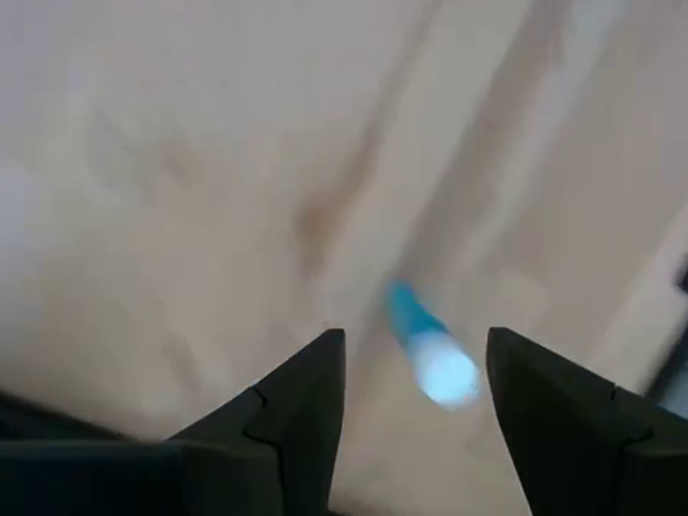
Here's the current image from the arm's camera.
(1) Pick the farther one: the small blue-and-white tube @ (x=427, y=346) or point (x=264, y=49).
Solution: point (x=264, y=49)
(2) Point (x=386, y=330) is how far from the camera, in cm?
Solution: roughly 27.1 centimetres
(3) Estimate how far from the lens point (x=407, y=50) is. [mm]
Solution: roughly 241 millimetres
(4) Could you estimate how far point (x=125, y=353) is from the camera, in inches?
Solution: roughly 10.3 inches
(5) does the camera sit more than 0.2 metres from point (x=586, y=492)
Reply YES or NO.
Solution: NO
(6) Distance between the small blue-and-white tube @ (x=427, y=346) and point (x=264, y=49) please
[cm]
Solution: roughly 16.6 centimetres
